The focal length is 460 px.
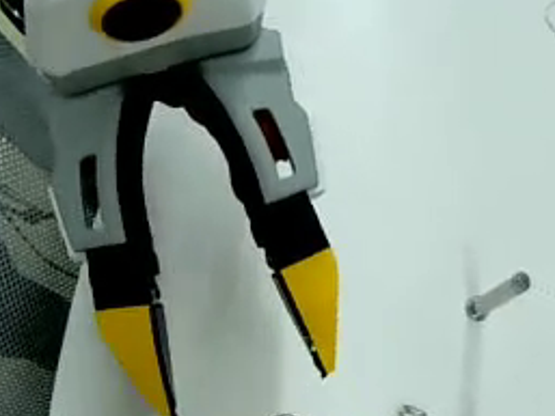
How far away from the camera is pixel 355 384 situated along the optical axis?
0.244 meters

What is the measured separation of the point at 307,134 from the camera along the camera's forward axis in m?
0.160

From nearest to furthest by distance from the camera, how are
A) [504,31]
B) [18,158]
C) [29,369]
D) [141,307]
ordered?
[141,307]
[18,158]
[29,369]
[504,31]

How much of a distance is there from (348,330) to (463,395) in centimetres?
8.3

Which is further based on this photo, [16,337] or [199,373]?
[16,337]

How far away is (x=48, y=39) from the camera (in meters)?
0.110

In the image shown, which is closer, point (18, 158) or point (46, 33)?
point (46, 33)

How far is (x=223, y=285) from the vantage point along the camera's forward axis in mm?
268

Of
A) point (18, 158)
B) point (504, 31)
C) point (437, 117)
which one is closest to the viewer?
point (18, 158)

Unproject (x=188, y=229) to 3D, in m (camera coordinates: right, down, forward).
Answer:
(-0.056, 0.013, 0.283)

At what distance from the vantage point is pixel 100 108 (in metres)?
0.151

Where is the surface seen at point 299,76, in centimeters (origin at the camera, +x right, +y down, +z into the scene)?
(1.7, -10.4, 34.8)

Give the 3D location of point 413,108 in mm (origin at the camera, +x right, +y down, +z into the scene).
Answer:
(106, -78, 341)

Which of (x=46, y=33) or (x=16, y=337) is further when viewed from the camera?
(x=16, y=337)

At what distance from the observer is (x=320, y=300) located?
0.158 meters

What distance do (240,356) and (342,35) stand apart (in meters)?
0.278

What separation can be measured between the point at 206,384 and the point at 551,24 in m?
0.503

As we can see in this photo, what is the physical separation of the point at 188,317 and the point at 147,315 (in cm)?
11.1

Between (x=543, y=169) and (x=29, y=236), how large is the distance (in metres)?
0.391

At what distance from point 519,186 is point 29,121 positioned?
1.139 ft

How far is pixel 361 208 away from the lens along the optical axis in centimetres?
29.7

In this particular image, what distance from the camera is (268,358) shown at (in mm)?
249

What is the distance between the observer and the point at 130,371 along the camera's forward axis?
5.90 inches
